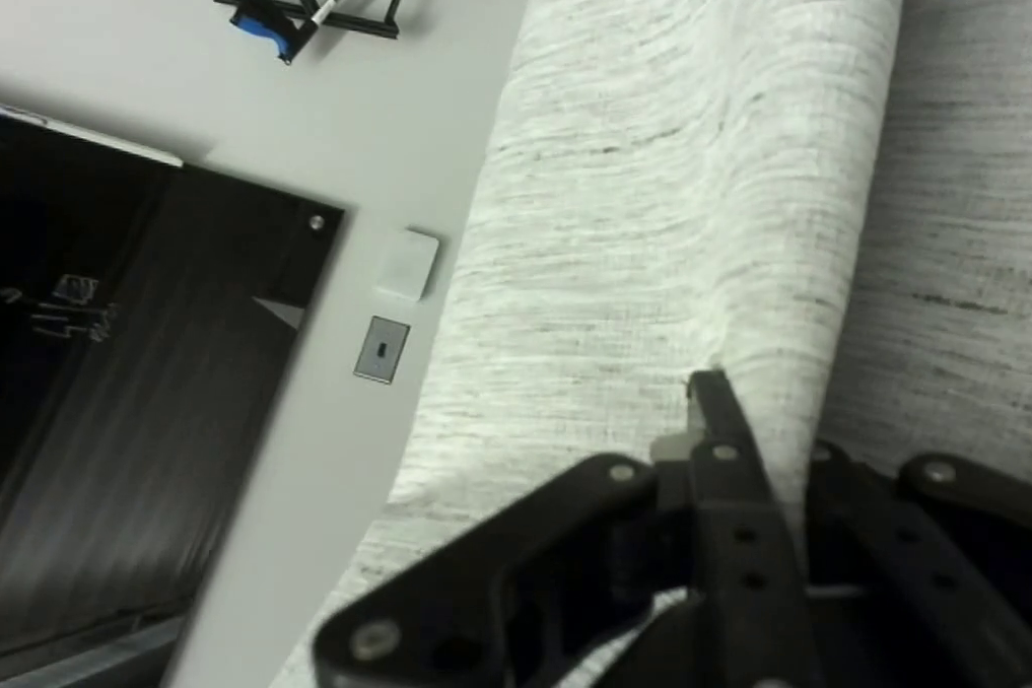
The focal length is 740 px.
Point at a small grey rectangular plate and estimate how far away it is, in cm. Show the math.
Pixel: (386, 336)
Edge pixels: (371, 379), (391, 321)
Apparent size = sqrt((391 - 371)^2 + (379 - 321)^2) = 61 px
Physical size ≈ 11.0 cm
Distance = focal length * physical size / apparent size = 740 * 11.0 / 61 = 133.4 cm
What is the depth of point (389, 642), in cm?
8.6
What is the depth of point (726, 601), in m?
0.085
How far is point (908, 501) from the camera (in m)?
0.108
